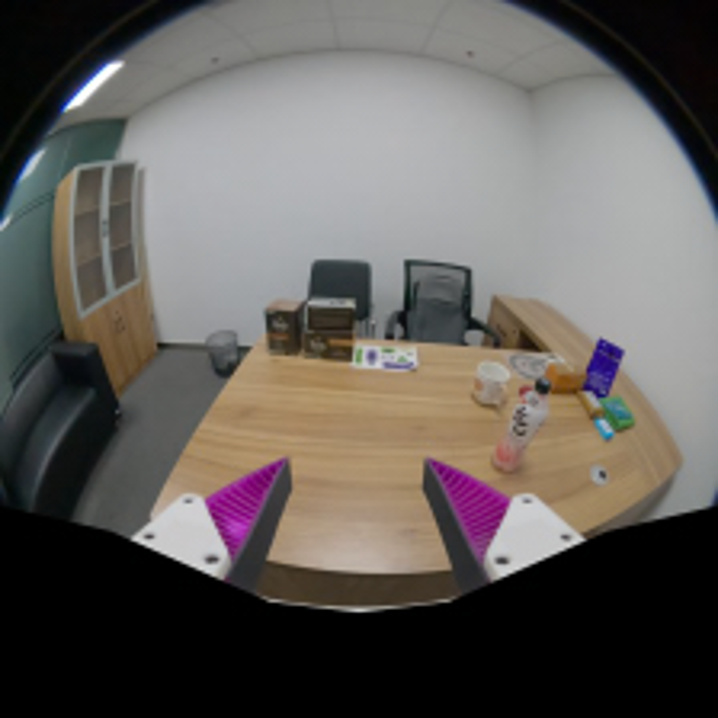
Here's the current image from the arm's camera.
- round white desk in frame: False
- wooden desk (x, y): (338, 421)
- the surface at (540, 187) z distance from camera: 144 cm
